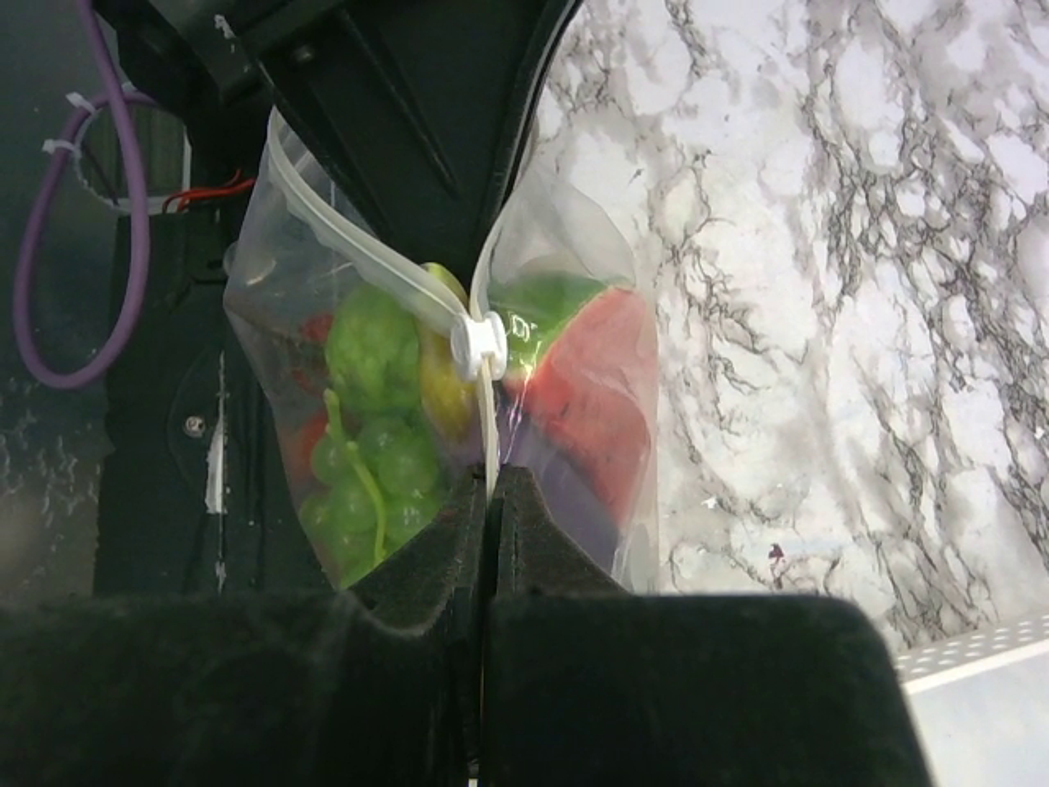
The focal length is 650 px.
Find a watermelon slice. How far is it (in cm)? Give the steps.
Position in the image: (584, 353)
Edge pixels: (567, 275), (599, 499)
Apparent size = sqrt((599 - 567)^2 + (499 - 275)^2) = 226 px
Actual size: about 6.8 cm
Distance from the camera = focal length * actual size / apparent size = 650 * 6.8 / 226 = 19.6 cm
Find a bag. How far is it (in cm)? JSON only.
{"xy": [345, 327], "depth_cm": 21.2}
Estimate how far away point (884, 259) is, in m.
0.426
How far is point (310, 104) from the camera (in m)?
0.146
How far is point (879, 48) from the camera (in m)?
0.479
